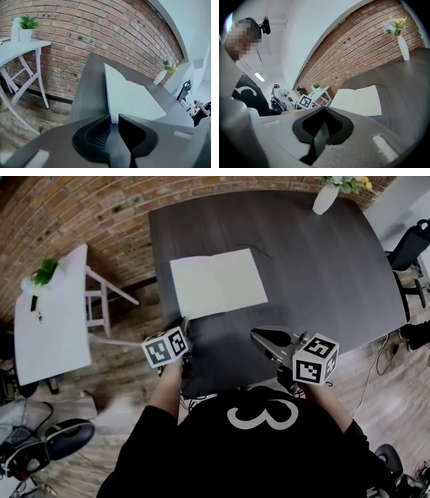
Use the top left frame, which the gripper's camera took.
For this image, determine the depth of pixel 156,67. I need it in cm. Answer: 68.8 centimetres.
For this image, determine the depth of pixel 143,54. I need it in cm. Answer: 56.9 centimetres.
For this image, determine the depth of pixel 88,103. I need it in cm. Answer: 14.8 centimetres.
